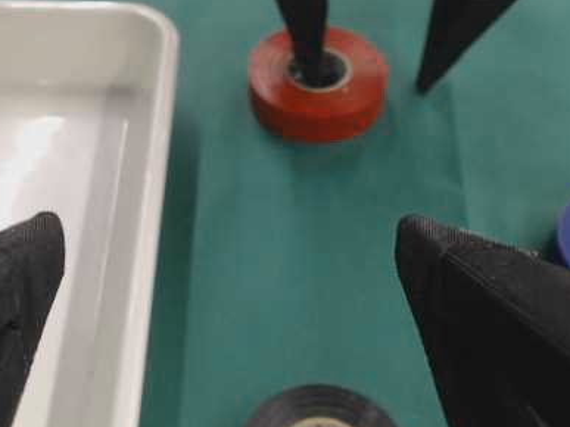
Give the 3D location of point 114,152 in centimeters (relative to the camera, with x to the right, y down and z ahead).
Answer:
(-8.9, -3.2, 48.1)

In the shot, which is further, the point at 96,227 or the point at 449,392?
the point at 96,227

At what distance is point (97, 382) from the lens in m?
0.39

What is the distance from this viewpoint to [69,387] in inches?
15.48

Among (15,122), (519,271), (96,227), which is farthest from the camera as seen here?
(15,122)

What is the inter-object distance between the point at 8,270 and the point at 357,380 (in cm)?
28.9

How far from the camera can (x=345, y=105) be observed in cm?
48.8

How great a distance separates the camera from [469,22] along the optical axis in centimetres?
42.5

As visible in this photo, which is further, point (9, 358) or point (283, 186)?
point (283, 186)

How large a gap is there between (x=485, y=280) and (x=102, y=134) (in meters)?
0.39

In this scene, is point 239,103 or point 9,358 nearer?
point 9,358

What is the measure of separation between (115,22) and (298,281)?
17.3 cm

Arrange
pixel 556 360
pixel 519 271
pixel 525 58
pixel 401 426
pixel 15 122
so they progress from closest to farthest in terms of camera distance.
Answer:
pixel 556 360 → pixel 519 271 → pixel 401 426 → pixel 15 122 → pixel 525 58

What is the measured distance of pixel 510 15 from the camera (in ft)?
1.88

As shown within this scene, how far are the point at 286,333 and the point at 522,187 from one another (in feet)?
0.50

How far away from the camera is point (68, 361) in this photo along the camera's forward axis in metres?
0.40

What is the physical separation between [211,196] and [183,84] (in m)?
0.08

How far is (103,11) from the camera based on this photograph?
490 mm

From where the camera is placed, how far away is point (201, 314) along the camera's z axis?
42.3cm

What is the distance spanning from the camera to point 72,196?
46.1 centimetres

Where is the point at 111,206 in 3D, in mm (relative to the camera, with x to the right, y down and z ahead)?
(-86, -3, 458)

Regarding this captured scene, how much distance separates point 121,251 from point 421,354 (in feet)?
0.47

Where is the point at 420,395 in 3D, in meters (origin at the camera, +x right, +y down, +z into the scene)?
(0.058, 0.077, 0.404)
